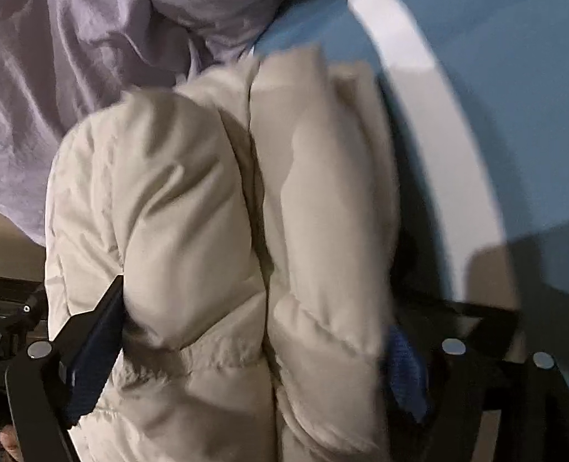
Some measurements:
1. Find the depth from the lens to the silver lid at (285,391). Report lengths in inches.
I'd need a view that shows the silver lid, and this one doesn't.
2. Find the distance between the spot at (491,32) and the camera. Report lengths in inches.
About 4.7 inches.
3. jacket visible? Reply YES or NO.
YES.
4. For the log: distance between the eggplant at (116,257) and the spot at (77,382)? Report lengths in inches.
No eggplant in view, so I can't say.
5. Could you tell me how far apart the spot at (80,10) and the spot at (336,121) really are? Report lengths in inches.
About 10.4 inches, straight-line.
